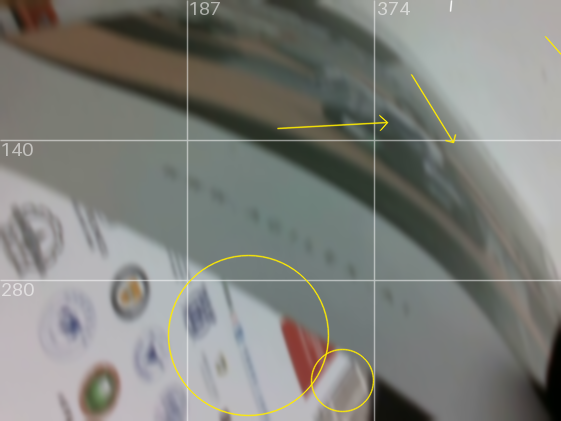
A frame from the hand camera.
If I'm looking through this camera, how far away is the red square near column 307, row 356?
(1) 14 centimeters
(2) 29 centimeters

(2) 29 centimeters

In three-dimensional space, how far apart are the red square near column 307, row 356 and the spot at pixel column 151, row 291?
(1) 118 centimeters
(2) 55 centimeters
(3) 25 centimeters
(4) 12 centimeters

(4) 12 centimeters

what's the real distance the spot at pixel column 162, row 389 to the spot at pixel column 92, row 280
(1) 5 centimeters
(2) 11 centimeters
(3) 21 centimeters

(1) 5 centimeters

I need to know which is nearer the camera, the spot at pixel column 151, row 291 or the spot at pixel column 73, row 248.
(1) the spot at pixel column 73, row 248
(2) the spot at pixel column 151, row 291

(1) the spot at pixel column 73, row 248

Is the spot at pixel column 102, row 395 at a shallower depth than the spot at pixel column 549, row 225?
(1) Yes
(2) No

(1) Yes

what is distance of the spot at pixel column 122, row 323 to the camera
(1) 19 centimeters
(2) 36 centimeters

(1) 19 centimeters

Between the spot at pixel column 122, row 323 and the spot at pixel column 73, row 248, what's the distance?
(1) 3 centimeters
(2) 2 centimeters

(1) 3 centimeters

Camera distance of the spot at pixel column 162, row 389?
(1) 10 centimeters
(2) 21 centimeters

(2) 21 centimeters

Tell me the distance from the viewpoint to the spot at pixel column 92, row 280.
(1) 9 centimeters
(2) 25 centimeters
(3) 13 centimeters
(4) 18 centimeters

(4) 18 centimeters

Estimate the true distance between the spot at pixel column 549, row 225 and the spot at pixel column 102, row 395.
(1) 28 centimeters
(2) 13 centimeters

(1) 28 centimeters

